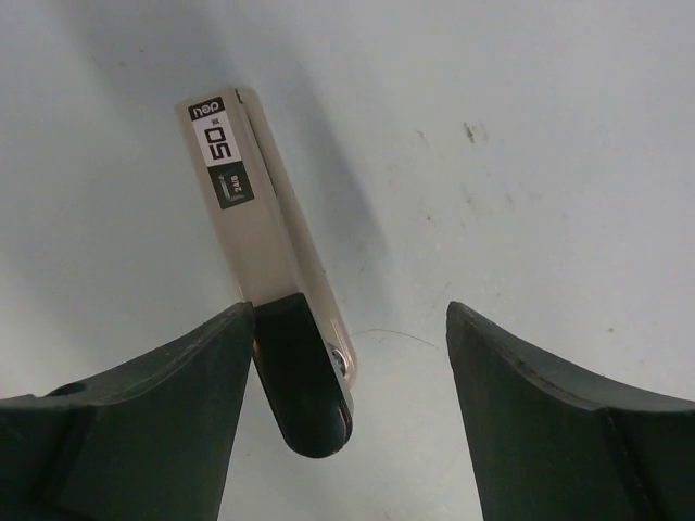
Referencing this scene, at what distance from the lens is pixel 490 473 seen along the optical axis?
0.334 feet

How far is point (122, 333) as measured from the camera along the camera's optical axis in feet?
0.688

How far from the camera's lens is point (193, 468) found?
9.3 cm

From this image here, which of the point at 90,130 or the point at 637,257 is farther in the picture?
the point at 637,257

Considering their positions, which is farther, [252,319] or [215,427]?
[252,319]

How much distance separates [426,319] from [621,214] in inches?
4.26

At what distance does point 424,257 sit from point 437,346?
0.156 feet

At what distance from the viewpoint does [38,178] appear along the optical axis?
19.1cm

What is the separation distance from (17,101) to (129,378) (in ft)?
0.561

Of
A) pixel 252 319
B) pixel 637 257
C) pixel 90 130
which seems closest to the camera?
pixel 252 319

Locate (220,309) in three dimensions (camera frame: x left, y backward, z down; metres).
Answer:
(0.064, -0.208, 0.023)

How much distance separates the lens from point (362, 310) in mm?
211

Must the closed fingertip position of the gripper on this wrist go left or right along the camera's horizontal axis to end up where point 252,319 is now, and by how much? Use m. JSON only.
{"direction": "left", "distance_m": 0.033}

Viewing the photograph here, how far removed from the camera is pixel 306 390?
0.152m

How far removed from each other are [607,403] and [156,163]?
0.192 meters

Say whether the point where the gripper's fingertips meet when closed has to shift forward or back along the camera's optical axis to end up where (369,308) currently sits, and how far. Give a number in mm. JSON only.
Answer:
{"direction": "forward", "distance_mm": 62}

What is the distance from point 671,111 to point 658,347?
0.394 ft

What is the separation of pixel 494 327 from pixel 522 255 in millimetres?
105

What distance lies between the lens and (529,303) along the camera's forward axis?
0.702 ft

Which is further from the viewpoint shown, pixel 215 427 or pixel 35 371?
pixel 35 371

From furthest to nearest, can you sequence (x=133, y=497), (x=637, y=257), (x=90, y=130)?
1. (x=637, y=257)
2. (x=90, y=130)
3. (x=133, y=497)

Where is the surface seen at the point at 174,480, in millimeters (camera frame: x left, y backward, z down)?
(35, -83, 43)

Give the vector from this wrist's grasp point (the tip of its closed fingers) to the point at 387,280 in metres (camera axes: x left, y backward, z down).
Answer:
(-0.018, -0.059, -0.008)

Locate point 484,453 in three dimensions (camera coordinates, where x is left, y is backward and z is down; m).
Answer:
(-0.033, -0.106, 0.048)

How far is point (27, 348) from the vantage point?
21.0 centimetres

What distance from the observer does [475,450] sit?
11.6 centimetres

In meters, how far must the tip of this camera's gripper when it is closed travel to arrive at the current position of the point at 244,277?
0.039
